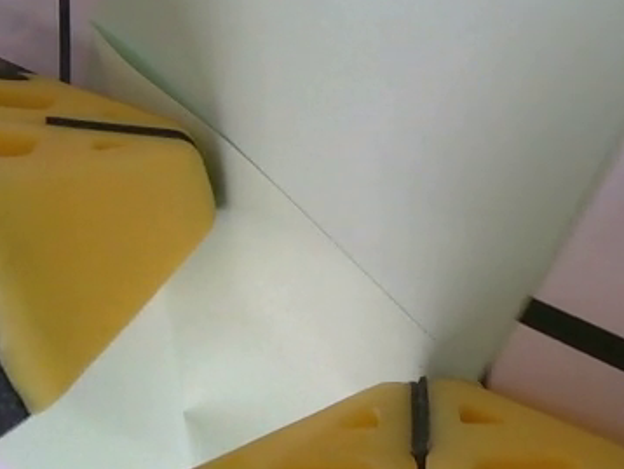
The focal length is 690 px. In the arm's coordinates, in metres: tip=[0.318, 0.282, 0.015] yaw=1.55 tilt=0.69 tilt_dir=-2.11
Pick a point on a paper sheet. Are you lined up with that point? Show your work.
Paper sheet: pixel (271, 328)
Going straight down, the gripper lands at: (438, 408)
Error right in the image ~ -0.033 m
Error up in the image ~ 0.005 m
Image right, in the arm's axes = (cos(yaw), sin(yaw)) = (cos(1.55), sin(1.55)) = (0.021, 1.000)
Image up, in the arm's axes = (-sin(yaw), cos(yaw)) = (-1.000, 0.021)
Move = error right * image right + error up * image up = -0.033 * (0.021, 1.000) + 0.005 * (-1.000, 0.021) = (-0.006, -0.033) m
New position = tip + move = (0.318, 0.282) + (-0.006, -0.033) = (0.312, 0.249) m
Length of the move = sqrt((-0.006)**2 + (-0.033)**2) = 0.034 m
Lined up (within 0.02 m)? 0.034 >= 0.02, so no
